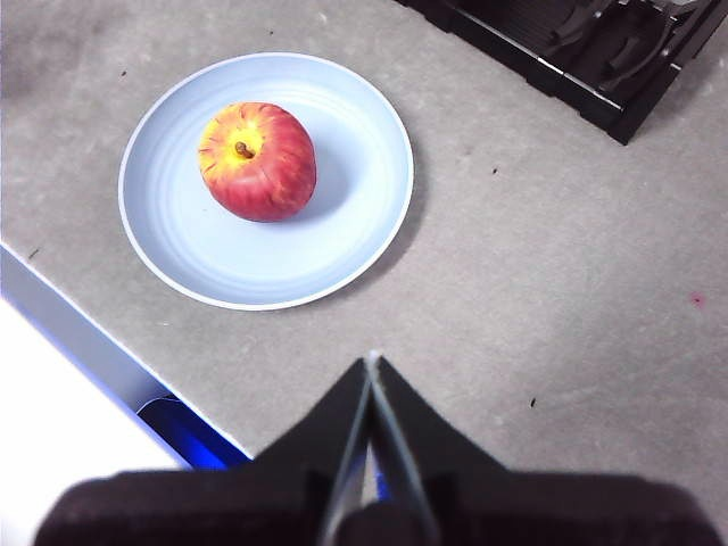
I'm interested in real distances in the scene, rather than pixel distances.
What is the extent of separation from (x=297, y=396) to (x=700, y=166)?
32.7 cm

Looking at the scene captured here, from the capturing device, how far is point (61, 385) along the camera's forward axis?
0.33 metres

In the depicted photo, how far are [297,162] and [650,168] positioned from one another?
25.3 centimetres

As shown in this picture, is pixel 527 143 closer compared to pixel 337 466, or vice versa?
pixel 337 466

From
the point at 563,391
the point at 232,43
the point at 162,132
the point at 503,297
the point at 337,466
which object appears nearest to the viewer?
the point at 337,466

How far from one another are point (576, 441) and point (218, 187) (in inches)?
10.49

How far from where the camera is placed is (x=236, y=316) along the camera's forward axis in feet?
1.11

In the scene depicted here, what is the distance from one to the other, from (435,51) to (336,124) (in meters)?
0.10

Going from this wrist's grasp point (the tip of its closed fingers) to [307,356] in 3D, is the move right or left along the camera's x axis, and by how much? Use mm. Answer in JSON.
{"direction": "left", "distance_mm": 42}

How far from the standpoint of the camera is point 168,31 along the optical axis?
419mm

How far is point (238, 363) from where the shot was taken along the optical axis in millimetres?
329

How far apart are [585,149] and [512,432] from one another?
211mm

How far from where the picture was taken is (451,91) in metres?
0.40

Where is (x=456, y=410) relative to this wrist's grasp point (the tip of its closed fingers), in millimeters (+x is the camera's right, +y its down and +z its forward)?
(52, 60, 183)

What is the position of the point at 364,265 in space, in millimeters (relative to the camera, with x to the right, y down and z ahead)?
(-5, -4, 331)

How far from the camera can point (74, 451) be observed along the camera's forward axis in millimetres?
322

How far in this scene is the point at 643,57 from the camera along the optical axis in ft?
1.22

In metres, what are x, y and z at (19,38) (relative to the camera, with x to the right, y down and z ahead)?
(-0.289, -0.191, 0.418)

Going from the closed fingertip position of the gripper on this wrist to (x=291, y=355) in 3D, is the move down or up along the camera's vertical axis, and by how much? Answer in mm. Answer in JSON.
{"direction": "down", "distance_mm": 28}

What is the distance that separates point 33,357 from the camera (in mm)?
337

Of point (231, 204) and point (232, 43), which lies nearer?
point (231, 204)

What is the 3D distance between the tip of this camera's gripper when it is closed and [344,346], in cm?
20.1

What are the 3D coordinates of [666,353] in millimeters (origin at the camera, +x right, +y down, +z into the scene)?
(186, 52, 327)

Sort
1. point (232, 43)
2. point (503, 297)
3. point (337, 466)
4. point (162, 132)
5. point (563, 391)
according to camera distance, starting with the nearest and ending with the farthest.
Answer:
1. point (337, 466)
2. point (563, 391)
3. point (503, 297)
4. point (162, 132)
5. point (232, 43)

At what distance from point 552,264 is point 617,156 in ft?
0.33

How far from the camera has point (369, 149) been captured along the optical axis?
374mm

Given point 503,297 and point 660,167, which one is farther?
point 660,167
